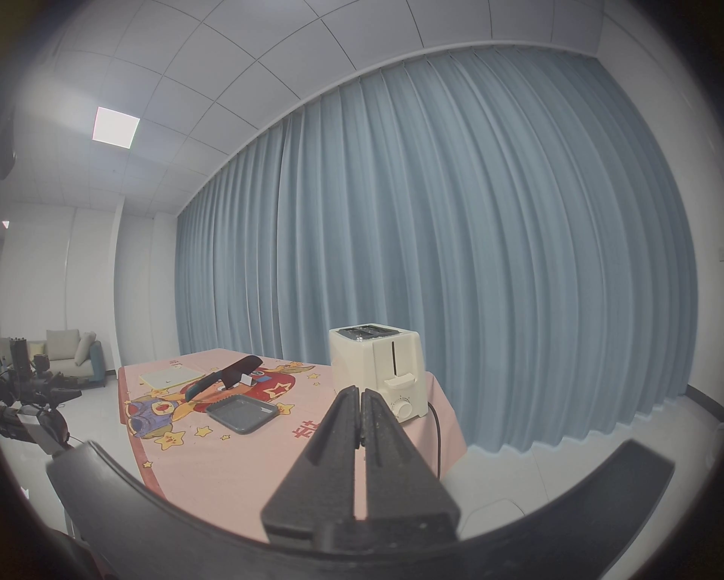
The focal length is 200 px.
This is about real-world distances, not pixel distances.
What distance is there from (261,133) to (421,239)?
2.172 m

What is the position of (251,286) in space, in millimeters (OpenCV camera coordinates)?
(-979, -29, 1612)

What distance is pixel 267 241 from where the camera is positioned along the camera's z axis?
151.0 centimetres

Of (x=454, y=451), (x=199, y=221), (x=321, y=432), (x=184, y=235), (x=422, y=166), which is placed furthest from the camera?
(x=184, y=235)

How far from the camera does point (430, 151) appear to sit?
0.982 metres

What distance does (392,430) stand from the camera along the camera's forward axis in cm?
6.3

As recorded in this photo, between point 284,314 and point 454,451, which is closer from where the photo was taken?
point 454,451

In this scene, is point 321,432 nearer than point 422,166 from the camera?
Yes

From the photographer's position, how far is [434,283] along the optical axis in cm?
99.6

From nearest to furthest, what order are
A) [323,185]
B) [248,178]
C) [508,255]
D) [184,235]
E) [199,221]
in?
[508,255] → [323,185] → [248,178] → [199,221] → [184,235]

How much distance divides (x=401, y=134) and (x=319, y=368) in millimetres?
1388

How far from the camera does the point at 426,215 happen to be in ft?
3.342

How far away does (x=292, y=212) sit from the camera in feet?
4.721

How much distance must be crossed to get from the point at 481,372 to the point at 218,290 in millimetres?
2492

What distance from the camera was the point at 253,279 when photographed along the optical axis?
5.235 ft

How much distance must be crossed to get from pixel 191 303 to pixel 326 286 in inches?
99.94

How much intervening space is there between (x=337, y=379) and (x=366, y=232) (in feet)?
3.049

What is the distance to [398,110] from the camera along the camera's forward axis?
3.455 ft

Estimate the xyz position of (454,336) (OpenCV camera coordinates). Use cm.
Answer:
(48.9, 24.5, 95.7)

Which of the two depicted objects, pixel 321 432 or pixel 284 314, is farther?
pixel 284 314

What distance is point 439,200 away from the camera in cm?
97.9

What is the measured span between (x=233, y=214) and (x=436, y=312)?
217.4cm

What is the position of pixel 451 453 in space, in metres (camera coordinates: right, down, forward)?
(0.230, 0.416, 0.378)
